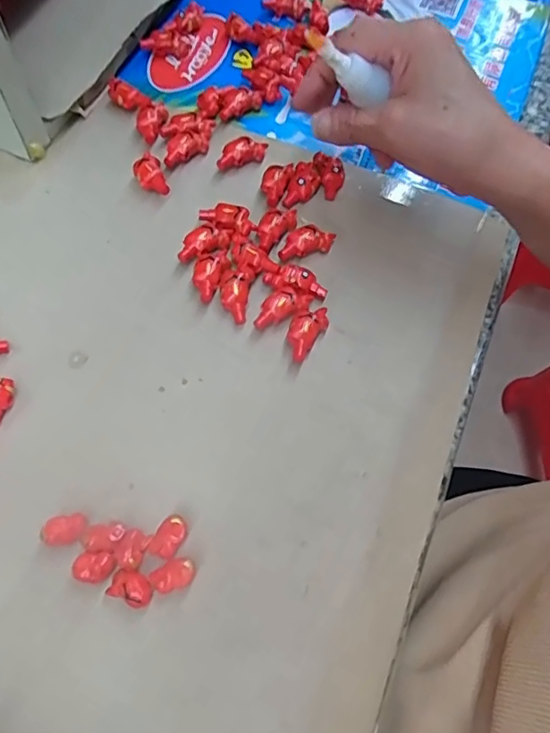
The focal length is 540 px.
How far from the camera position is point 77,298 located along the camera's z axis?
32.5 cm

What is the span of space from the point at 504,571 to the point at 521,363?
893 mm

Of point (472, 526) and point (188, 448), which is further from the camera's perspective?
point (472, 526)

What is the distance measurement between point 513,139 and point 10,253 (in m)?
0.303

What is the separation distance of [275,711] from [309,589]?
54mm

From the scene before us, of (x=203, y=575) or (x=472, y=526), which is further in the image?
(x=472, y=526)

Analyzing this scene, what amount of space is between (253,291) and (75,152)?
0.171 metres

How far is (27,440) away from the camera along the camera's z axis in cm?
28.6

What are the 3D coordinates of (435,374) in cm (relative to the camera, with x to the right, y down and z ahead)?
(9.6, 0.5, 32.4)

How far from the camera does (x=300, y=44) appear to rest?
42.4cm

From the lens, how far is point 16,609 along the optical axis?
254mm

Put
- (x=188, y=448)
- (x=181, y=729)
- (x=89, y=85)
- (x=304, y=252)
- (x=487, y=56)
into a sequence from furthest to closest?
(x=487, y=56)
(x=89, y=85)
(x=304, y=252)
(x=188, y=448)
(x=181, y=729)

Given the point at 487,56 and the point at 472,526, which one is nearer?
the point at 472,526

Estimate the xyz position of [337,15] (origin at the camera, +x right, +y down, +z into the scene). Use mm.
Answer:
(52, -293, 456)

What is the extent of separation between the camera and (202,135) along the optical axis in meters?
0.375

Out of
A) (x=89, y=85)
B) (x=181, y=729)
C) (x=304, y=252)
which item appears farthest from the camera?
(x=89, y=85)

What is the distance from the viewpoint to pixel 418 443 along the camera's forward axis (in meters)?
0.301

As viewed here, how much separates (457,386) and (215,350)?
14.8 centimetres

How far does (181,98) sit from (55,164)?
0.108 m

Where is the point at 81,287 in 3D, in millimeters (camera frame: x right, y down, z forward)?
(-118, -48, 329)

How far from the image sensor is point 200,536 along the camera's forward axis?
0.268 meters

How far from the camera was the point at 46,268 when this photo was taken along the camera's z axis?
0.335 metres

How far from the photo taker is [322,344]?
0.322m
